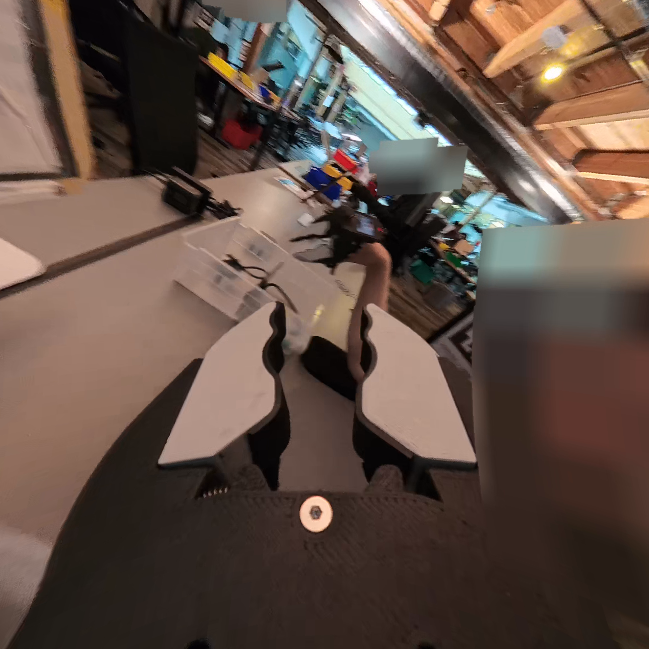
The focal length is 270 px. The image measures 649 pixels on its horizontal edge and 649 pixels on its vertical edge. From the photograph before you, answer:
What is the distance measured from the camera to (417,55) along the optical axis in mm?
4645

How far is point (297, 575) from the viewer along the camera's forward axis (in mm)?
43

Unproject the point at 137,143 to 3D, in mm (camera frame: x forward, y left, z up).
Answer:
(811, 556, 538)

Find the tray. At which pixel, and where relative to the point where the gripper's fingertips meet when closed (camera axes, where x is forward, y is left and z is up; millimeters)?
(217, 270), offset (345, 191, 88)

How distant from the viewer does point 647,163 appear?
3.99 meters

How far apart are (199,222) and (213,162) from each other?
3.13m

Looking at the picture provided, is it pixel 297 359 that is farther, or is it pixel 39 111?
pixel 297 359

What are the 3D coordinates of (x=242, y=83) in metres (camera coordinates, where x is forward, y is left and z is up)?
(3.706, 1.120, 3.278)

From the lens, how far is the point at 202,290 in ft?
1.72

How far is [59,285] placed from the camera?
1.263 ft

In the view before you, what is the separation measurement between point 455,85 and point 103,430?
6633 mm

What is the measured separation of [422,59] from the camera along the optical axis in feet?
15.28

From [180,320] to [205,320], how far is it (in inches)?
1.68

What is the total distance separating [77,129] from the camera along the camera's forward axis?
0.33m

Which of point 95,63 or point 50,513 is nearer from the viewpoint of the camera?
point 50,513

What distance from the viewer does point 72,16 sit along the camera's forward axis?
1.70m

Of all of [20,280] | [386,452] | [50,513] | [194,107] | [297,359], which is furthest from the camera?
[194,107]

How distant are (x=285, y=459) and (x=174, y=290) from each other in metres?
0.36
